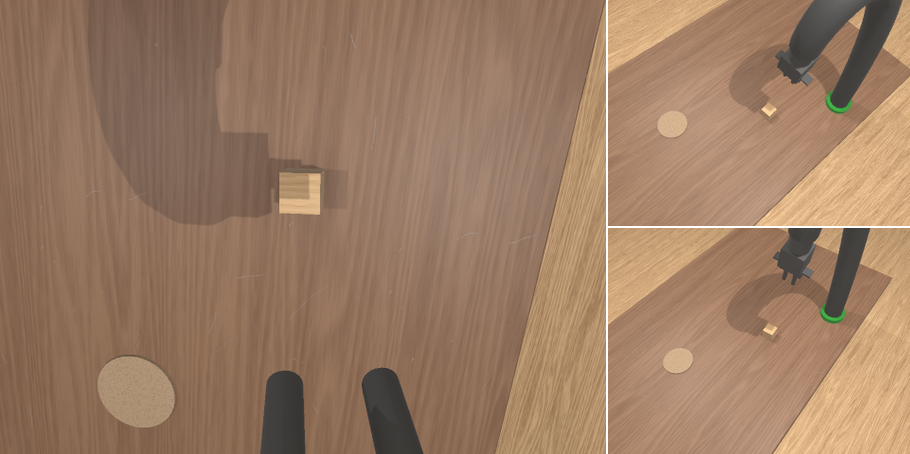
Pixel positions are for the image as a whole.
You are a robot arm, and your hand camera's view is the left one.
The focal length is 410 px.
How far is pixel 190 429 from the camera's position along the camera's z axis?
502 mm

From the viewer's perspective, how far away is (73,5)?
397mm

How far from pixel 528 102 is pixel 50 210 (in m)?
0.496

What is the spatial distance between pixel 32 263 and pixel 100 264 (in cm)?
8.3

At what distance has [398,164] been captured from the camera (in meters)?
0.388

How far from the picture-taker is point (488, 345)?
1.374 feet

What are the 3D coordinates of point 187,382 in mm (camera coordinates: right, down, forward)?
(-136, 183, 485)

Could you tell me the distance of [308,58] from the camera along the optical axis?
37.7 cm

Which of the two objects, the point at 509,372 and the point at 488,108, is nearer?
the point at 488,108

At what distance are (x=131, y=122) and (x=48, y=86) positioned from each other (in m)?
0.093

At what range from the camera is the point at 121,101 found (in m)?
0.414

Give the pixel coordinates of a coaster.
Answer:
[137,390]

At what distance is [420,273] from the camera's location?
1.347ft

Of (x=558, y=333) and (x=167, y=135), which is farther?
(x=558, y=333)

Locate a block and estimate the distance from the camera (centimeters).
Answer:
[301, 191], 37.0 centimeters

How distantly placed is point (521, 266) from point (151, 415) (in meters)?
0.453

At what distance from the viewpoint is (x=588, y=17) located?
1.101ft

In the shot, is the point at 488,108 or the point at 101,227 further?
the point at 101,227

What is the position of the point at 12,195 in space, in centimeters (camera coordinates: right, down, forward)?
(-31.9, -3.5, 45.8)
